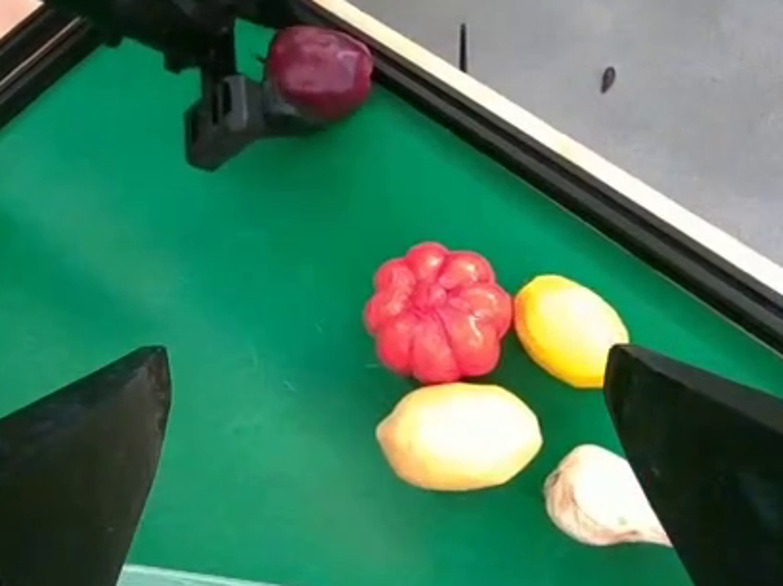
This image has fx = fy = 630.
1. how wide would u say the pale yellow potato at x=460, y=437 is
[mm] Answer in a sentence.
To fit around the pale yellow potato at x=460, y=437, the fingers should spread 52 mm.
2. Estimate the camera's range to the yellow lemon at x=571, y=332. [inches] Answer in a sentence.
The distance between the lens and the yellow lemon at x=571, y=332 is 12.6 in.
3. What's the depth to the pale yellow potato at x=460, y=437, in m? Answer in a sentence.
The distance from the camera to the pale yellow potato at x=460, y=437 is 0.305 m.
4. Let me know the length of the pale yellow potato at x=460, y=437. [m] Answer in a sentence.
The estimate for the length of the pale yellow potato at x=460, y=437 is 0.085 m.
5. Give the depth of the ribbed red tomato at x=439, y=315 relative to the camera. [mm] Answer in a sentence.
The distance from the camera to the ribbed red tomato at x=439, y=315 is 329 mm.
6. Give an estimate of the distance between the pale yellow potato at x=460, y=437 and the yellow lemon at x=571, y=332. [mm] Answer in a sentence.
The direct distance between the pale yellow potato at x=460, y=437 and the yellow lemon at x=571, y=332 works out to 80 mm.
